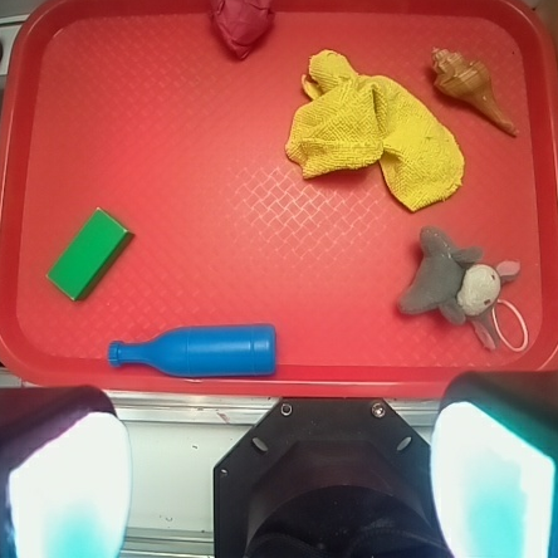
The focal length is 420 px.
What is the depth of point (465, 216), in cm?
30.0
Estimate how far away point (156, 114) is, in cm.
31.6
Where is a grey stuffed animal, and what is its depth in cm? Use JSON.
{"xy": [456, 279], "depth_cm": 26.6}
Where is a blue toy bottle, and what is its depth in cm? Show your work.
Position in the image: (197, 351)
Edge pixels: (108, 356), (275, 349)
Apparent size = sqrt((275 - 108)**2 + (356 - 349)**2) = 167 px
Actual size ~ 11.4 cm
Depth = focal length * actual size / apparent size = 420 * 11.4 / 167 = 28.7 cm
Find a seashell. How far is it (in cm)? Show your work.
Position in the image: (473, 86)
Edge pixels: (467, 103), (488, 70)
Apparent size = sqrt((488 - 467)**2 + (103 - 70)**2) = 39 px
Actual size ~ 2.6 cm
Depth = focal length * actual size / apparent size = 420 * 2.6 / 39 = 28.0 cm
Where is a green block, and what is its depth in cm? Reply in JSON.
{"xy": [89, 253], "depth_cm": 29.3}
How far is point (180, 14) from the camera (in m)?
0.325
